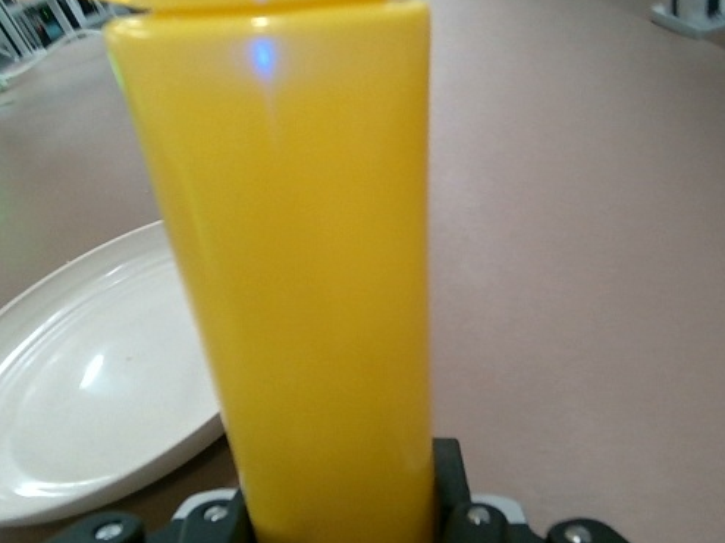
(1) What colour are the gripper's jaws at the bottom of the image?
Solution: Mainly black.
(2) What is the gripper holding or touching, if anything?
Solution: A yellow bottle-like container.
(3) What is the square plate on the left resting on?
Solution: The plate is round, and it rests on the table.
(4) distance camera pixel <658, 297>
Solution: 21.7 cm
